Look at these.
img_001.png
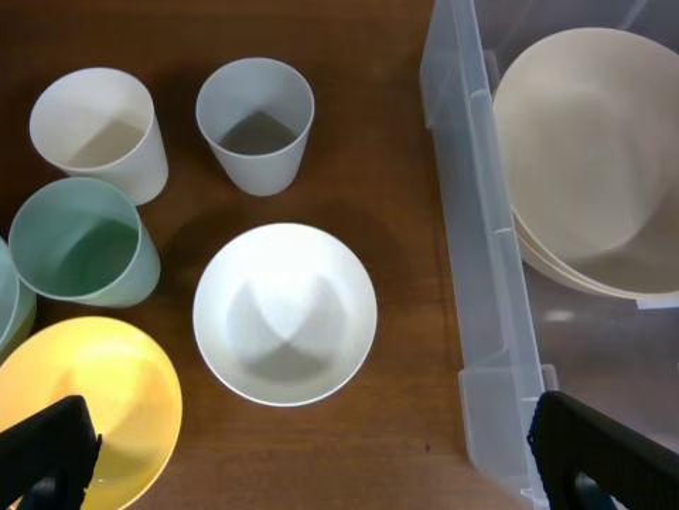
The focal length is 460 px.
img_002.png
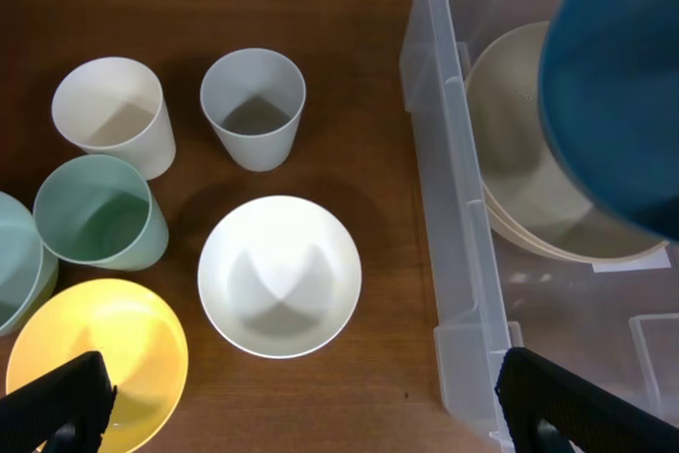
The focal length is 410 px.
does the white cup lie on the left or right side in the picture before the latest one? left
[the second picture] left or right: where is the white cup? left
